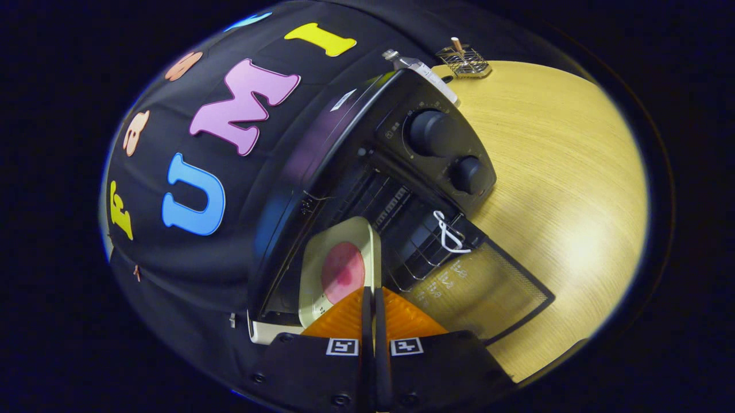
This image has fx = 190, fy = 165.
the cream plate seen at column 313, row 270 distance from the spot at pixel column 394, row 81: 23.6 centimetres
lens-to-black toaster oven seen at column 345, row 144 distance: 9.9 centimetres
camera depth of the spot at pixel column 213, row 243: 54.4 centimetres
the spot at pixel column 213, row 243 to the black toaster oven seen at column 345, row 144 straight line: 78.6 centimetres
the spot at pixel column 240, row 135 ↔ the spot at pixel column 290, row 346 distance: 65.7 centimetres
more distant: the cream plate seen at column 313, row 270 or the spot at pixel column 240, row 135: the spot at pixel column 240, row 135
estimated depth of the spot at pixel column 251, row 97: 38.6 centimetres
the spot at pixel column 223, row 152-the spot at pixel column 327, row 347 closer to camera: the spot at pixel column 327, row 347
